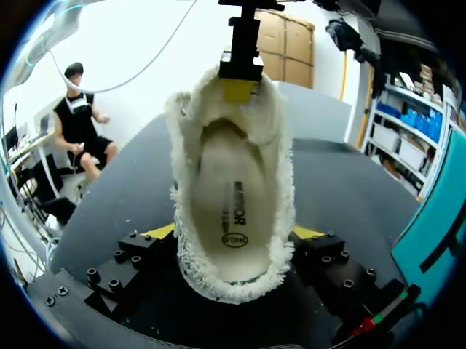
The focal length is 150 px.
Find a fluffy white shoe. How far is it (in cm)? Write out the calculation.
Pixel: (223, 234)
Edges: (172, 190), (292, 180)
Size in the image = √((292 - 172)² + (190 - 180)²) = 120 px
True size ≈ 7.7 cm
Distance from the camera = focal length · true size / size in the image = 150 · 7.7 / 120 = 9.6 cm
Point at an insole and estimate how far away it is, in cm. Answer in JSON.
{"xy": [234, 203], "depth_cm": 12.2}
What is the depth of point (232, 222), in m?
0.113
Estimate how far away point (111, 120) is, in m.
1.232
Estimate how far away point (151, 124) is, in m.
0.442
